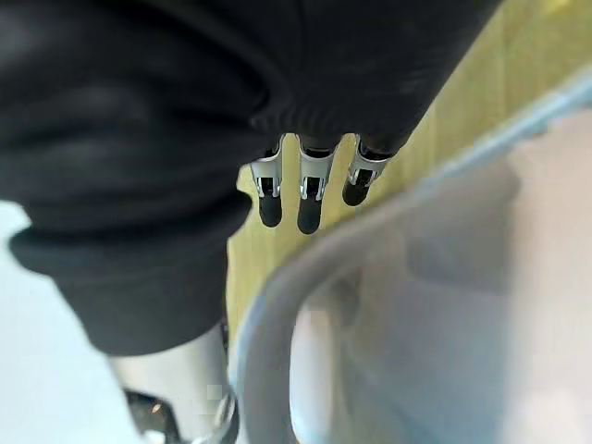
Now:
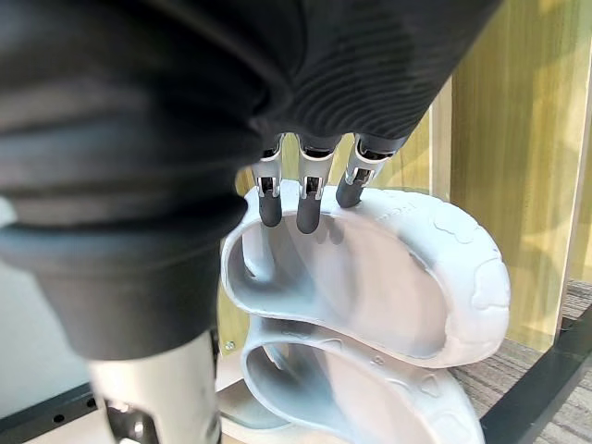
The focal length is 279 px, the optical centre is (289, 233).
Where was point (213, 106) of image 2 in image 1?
on the gripper
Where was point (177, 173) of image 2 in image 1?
on the gripper
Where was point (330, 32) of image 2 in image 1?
on the gripper
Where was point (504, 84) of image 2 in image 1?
out of view
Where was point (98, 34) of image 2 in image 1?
on the gripper
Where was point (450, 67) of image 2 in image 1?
on the gripper
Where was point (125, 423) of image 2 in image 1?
on the gripper
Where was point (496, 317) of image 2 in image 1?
out of view
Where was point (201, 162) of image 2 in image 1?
on the gripper
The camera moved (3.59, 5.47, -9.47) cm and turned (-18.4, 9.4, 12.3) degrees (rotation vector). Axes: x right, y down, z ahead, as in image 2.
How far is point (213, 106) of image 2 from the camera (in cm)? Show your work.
Same point in image 1: it moves with the camera, so can't triangulate
Depth ~ 4.4 cm
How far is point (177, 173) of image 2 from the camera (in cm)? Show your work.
Same point in image 1: it moves with the camera, so can't triangulate
Depth ~ 4.4 cm
